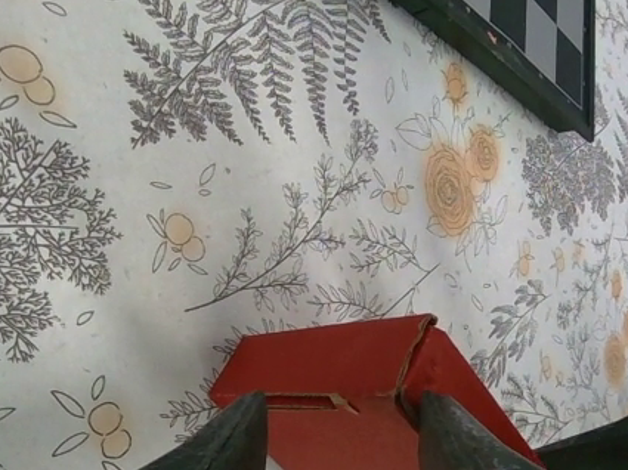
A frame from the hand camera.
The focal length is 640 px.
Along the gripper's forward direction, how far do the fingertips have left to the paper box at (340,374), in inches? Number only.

0.6

